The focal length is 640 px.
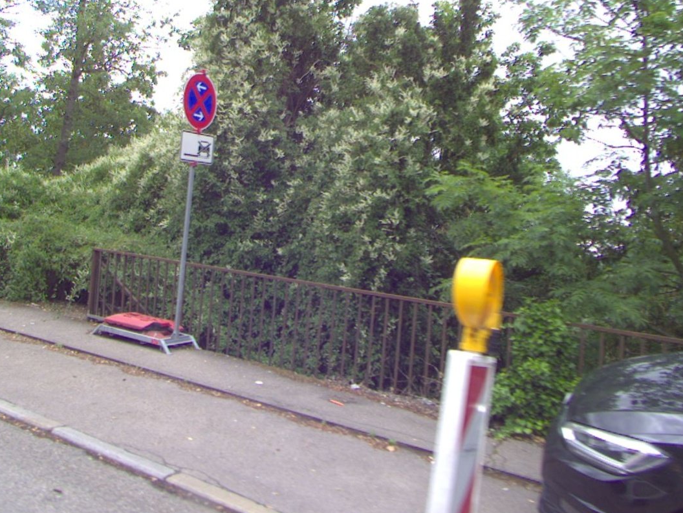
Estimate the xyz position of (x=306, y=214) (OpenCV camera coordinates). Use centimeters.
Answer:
(-53, -60, 939)

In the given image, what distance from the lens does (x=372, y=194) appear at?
8.20 m

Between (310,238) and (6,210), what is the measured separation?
19.3 feet

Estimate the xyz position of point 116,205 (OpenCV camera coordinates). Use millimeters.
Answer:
(-4080, -879, 11137)

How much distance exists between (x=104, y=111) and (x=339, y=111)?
10.3m

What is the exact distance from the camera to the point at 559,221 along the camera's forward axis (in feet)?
20.0

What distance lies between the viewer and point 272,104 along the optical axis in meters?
9.86

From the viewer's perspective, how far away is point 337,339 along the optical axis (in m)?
8.18

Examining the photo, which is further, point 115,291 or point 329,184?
point 329,184

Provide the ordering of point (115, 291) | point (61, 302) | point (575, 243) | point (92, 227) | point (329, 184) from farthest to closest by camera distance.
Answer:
point (92, 227) → point (61, 302) → point (329, 184) → point (115, 291) → point (575, 243)

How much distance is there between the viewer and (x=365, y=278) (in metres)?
7.81

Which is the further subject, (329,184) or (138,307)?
(329,184)

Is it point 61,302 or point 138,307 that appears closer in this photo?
point 138,307

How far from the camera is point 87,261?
30.4 feet

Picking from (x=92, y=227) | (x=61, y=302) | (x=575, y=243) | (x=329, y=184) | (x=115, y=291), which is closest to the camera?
(x=575, y=243)

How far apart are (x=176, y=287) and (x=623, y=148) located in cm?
484

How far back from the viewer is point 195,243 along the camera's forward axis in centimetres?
971

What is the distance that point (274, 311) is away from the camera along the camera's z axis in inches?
381

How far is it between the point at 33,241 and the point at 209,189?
9.04ft

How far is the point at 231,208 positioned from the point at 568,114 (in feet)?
16.4

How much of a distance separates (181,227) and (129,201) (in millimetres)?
1949

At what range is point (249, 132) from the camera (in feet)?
31.8

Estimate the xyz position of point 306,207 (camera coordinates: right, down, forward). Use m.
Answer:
(-0.52, -0.69, 9.43)
